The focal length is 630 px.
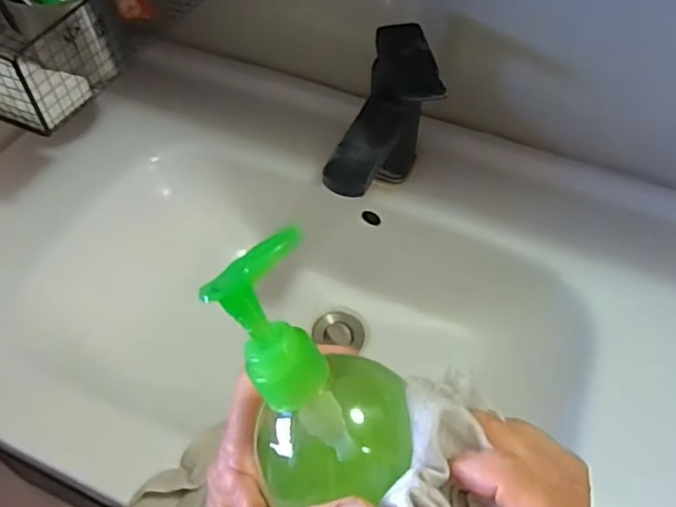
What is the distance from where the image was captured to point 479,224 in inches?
26.30

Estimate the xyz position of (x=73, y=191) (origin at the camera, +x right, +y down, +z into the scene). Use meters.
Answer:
(-0.271, -0.065, 0.653)

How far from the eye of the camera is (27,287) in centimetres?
60.2

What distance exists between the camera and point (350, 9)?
734 mm

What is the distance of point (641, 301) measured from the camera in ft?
1.895

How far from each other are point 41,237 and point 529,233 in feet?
1.609

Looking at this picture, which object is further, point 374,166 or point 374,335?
point 374,335

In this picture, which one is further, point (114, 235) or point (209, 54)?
point (209, 54)

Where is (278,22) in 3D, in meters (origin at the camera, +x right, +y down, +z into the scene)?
(-0.069, -0.273, 0.723)

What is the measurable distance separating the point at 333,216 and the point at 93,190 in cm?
24.9

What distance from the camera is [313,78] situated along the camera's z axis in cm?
76.2

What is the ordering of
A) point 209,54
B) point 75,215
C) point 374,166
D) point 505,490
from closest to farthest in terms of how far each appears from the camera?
point 505,490 < point 374,166 < point 75,215 < point 209,54

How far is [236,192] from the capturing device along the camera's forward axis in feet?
2.239

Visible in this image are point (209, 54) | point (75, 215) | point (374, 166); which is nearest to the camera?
point (374, 166)

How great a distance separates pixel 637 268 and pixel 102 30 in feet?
1.801

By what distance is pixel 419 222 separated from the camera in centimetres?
67.7

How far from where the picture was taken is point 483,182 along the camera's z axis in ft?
2.192

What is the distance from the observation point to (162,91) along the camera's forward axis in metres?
0.675

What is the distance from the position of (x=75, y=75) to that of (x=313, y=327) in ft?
1.181

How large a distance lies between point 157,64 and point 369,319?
14.26 inches

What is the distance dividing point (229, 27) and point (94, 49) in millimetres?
181

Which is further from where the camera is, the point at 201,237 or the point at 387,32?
the point at 201,237

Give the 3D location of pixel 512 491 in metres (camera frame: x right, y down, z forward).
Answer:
(0.059, 0.080, 0.216)
